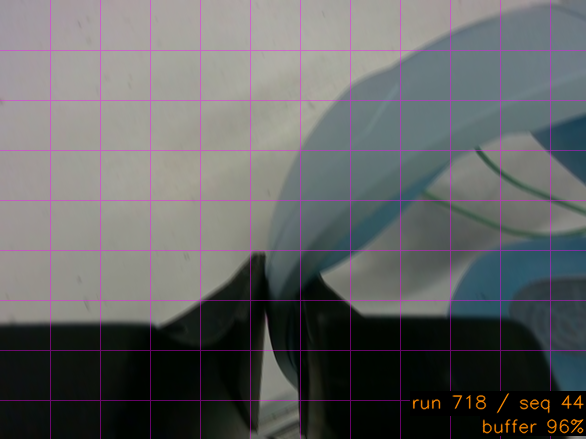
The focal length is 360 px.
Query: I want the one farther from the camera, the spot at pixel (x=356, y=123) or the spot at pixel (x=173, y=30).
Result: The spot at pixel (x=173, y=30)
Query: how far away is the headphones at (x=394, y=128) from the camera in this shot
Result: 3.0 inches
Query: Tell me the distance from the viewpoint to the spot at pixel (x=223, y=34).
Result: 10.8 inches
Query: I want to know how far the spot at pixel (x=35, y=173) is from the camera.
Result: 11.1 inches
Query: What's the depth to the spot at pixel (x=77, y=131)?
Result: 11.0 inches
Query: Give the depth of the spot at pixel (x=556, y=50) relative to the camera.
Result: 2.6 inches
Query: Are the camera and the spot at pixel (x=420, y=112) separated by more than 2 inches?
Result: Yes
